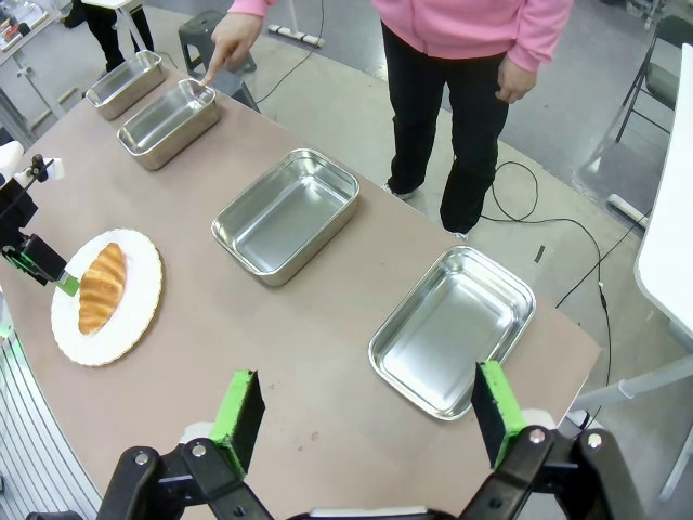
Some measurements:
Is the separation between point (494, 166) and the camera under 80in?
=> Yes.
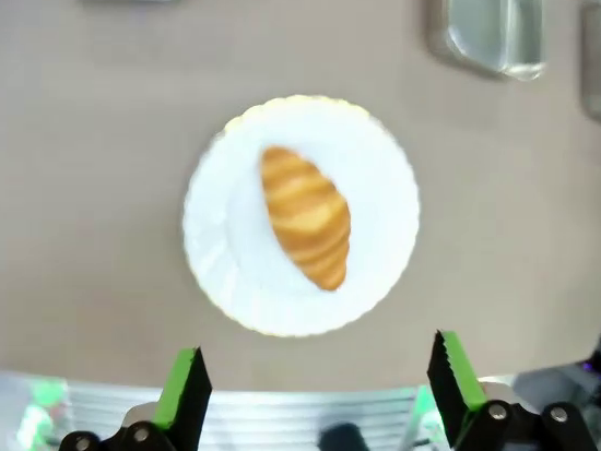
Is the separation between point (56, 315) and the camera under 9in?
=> No.
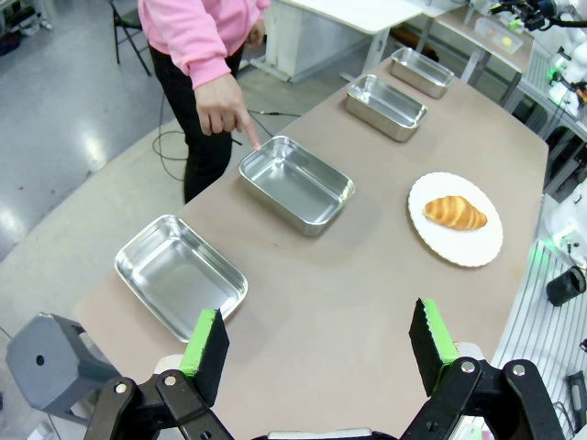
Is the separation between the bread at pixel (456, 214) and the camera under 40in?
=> Yes.
